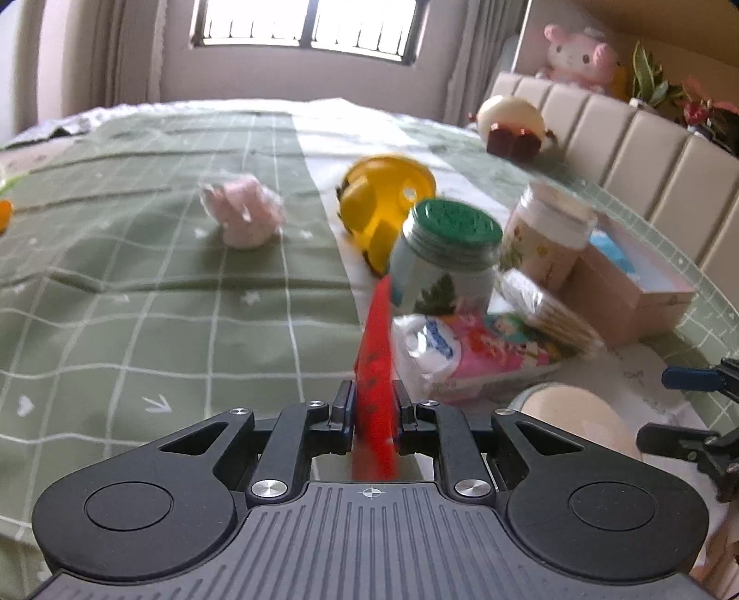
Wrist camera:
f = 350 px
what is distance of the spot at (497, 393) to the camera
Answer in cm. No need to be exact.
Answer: Estimated at 20cm.
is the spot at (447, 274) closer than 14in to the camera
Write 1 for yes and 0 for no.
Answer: 1
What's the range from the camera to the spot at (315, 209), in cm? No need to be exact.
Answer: The camera is 37cm from the spot at (315, 209).
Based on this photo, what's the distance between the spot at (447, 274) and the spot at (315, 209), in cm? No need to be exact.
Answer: roughly 20cm
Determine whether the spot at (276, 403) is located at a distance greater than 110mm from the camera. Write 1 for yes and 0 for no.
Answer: 1
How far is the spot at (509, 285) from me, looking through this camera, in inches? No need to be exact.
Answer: Roughly 10in from the viewpoint.
